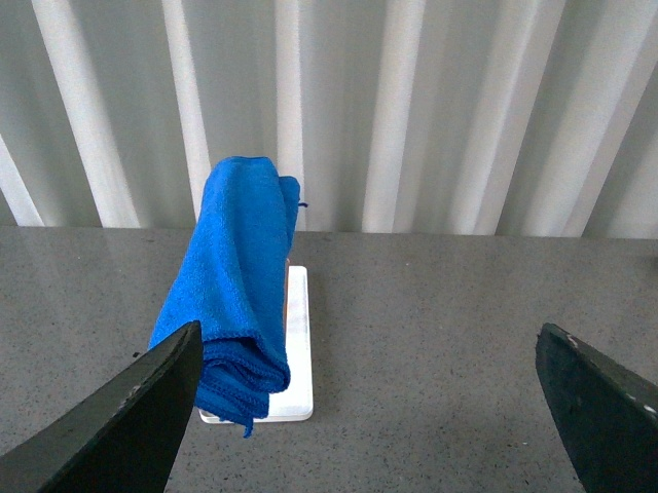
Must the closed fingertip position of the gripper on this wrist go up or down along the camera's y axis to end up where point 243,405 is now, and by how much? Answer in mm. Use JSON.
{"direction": "down", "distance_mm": 69}

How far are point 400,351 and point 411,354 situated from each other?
0.013 m

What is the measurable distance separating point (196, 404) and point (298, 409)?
0.188 metres

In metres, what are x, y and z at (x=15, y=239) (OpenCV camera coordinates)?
(-0.495, -0.020, 0.644)

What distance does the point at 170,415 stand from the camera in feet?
0.274

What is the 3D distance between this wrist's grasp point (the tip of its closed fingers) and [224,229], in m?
0.254

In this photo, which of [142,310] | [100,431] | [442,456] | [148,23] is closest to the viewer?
[100,431]

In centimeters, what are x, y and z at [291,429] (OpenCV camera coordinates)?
(-3.4, 16.4, 37.8)

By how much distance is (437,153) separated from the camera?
0.670m

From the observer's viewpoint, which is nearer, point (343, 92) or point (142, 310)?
point (142, 310)

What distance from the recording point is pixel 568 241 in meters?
0.717

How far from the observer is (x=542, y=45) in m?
0.560

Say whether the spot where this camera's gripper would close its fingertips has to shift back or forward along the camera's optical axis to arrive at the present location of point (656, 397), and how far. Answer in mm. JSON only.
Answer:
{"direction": "back", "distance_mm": 28}

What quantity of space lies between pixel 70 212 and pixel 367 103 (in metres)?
0.544

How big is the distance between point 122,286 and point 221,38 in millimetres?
361

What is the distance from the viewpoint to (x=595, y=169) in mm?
658

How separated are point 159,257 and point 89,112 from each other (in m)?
0.227

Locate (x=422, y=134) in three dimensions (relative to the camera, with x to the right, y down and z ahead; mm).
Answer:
(143, -181, 627)

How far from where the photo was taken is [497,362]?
463 millimetres

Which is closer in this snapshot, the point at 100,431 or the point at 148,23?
the point at 100,431

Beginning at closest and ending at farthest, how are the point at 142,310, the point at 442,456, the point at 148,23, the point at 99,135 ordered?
the point at 442,456 → the point at 142,310 → the point at 148,23 → the point at 99,135

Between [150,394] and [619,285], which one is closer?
[150,394]

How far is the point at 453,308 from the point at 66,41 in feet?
2.011

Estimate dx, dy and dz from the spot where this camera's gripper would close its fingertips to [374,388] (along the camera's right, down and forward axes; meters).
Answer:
(0.039, 0.119, 0.320)

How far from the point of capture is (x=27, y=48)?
570 millimetres

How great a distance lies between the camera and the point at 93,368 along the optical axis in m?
0.432

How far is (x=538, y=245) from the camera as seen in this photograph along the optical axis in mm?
698
